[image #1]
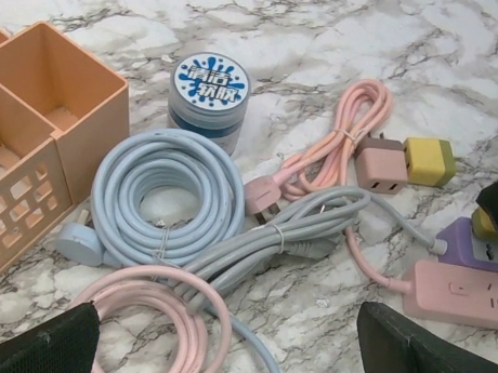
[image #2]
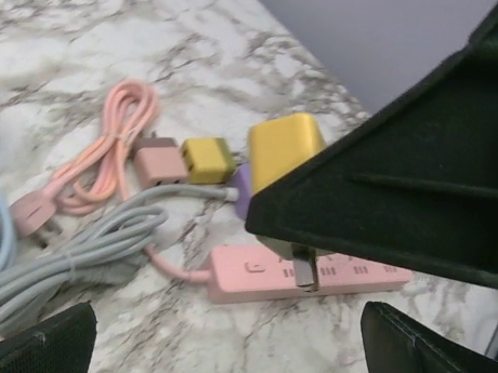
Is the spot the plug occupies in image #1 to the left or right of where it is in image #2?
right
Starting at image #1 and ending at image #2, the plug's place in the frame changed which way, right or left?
left
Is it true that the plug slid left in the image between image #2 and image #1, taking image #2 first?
no
